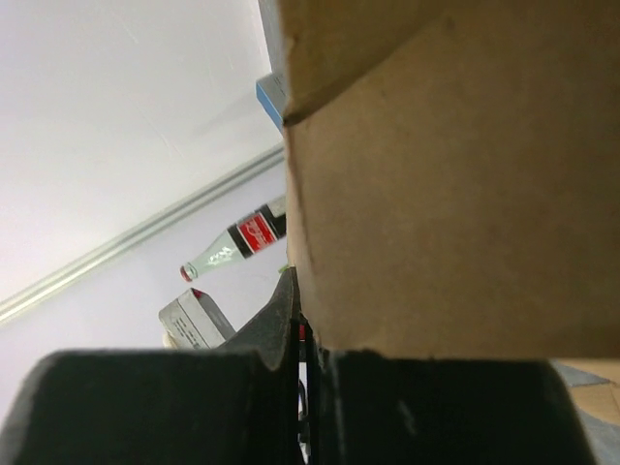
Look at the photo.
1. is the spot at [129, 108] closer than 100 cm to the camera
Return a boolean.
True
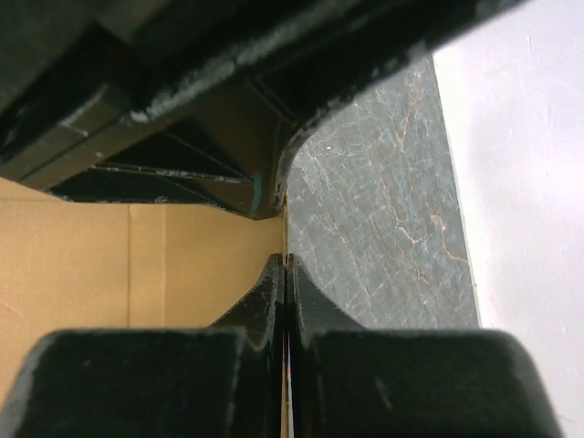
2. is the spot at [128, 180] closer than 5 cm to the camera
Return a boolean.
False
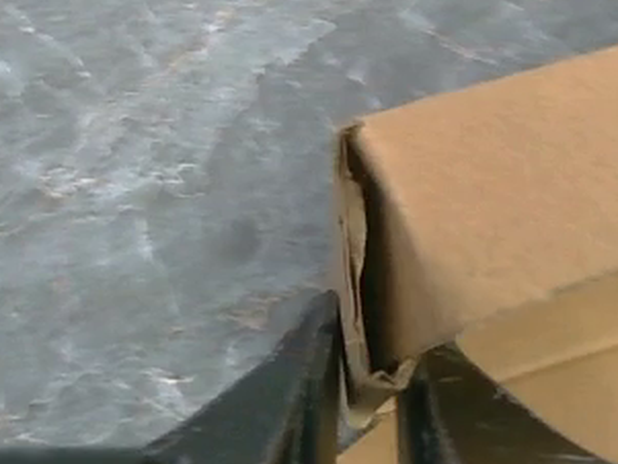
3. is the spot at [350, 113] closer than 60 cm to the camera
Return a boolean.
True
